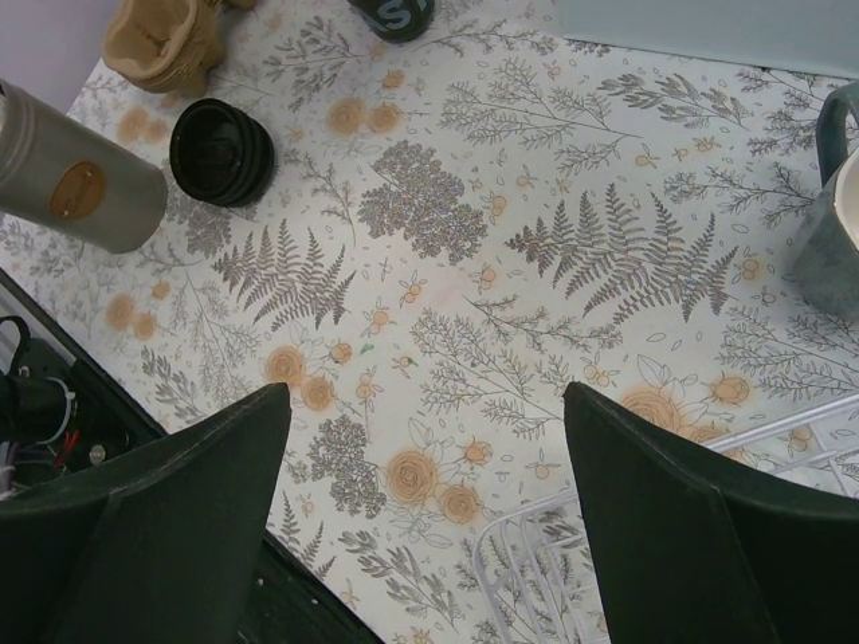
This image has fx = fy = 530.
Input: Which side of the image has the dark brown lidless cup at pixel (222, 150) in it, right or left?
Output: left
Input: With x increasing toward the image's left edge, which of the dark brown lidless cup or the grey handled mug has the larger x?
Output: the dark brown lidless cup
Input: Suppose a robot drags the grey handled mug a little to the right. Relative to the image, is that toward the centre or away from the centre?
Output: away from the centre
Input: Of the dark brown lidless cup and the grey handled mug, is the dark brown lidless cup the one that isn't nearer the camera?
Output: yes
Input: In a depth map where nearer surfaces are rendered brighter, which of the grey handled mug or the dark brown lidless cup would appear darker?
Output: the dark brown lidless cup
